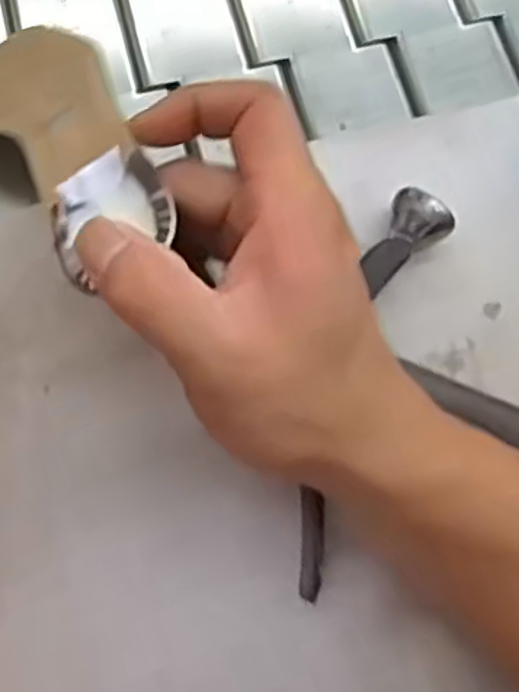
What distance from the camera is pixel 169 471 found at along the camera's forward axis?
0.365 metres

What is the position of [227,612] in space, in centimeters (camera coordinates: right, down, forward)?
(-1.5, 10.6, 36.2)

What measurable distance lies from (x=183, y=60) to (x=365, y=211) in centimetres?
14.7

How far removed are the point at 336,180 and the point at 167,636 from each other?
21.1cm

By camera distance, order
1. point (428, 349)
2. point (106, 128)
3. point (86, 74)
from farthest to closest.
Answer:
point (428, 349) → point (86, 74) → point (106, 128)

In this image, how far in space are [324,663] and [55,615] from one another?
10.8 cm

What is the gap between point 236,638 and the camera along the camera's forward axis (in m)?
0.360

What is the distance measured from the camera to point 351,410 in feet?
0.901

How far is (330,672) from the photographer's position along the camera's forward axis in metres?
0.361

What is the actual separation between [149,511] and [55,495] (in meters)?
0.039

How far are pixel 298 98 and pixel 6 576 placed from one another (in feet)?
0.940

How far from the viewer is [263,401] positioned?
266mm

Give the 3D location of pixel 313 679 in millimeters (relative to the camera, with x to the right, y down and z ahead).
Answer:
(19, 128, 361)

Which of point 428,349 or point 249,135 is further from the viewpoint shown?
point 428,349

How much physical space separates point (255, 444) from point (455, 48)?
0.308 m

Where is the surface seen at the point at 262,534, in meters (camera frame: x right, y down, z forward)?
(-0.001, 0.076, 0.367)

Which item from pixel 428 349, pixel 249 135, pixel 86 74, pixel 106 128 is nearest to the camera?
pixel 249 135

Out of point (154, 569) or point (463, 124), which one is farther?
point (463, 124)

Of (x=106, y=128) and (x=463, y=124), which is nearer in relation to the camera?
(x=106, y=128)

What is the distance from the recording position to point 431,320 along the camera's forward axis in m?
0.393

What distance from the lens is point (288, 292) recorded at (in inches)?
10.36

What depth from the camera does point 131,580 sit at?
35.5 cm

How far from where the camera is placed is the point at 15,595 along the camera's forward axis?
1.115 ft
